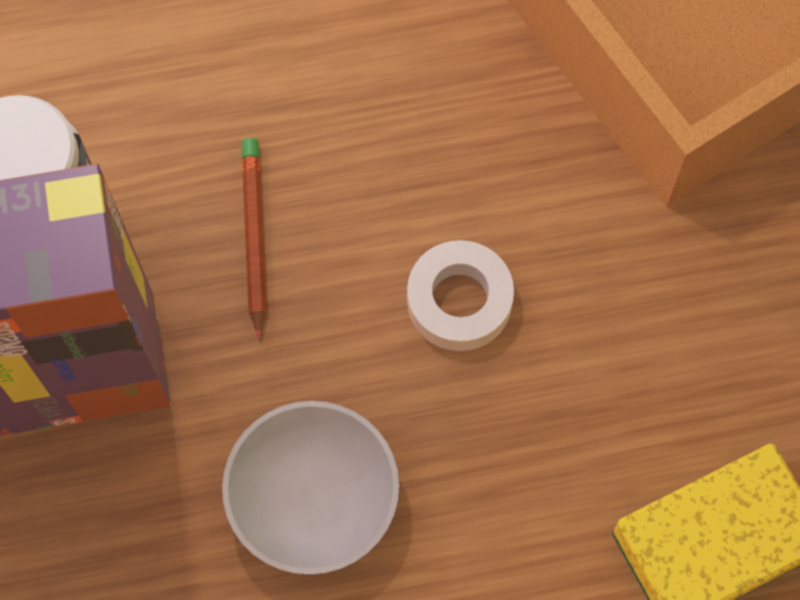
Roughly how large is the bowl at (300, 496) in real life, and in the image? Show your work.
Physical size ≈ 9.3 cm
Edges: (248, 549), (372, 425)
Size in pixels = sqrt((372 - 248)^2 + (549 - 425)^2) = 175 px
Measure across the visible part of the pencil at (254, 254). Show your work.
Physical size ≈ 12.0 cm
Edges: (250, 138), (258, 337)
Size in pixels = sqrt((258 - 250)^2 + (337 - 138)^2) = 199 px
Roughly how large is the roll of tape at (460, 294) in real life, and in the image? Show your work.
Physical size ≈ 6.2 cm
Edges: (460, 241), (460, 350)
Size in pixels = 350 - 241 = 109 px
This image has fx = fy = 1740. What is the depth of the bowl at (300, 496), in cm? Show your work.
Depth = focal length * physical size / size in pixels = 1740 * 9.3 / 175 = 92.5 cm
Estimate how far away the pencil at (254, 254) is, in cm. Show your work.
Depth = focal length * physical size / size in pixels = 1740 * 12.0 / 199 = 104.9 cm
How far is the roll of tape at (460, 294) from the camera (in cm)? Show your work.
Depth = focal length * physical size / size in pixels = 1740 * 6.2 / 109 = 99.0 cm
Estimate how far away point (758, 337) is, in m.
0.980
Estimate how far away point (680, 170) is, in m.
0.956
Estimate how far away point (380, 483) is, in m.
0.939
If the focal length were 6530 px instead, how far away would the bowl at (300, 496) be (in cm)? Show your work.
Depth = focal length * physical size / size in pixels = 6530 * 9.3 / 175 = 347.0 cm
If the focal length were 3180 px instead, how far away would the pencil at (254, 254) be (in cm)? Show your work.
Depth = focal length * physical size / size in pixels = 3180 * 12.0 / 199 = 191.8 cm
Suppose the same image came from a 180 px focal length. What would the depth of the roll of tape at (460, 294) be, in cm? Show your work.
Depth = focal length * physical size / size in pixels = 180 * 6.2 / 109 = 10.2 cm
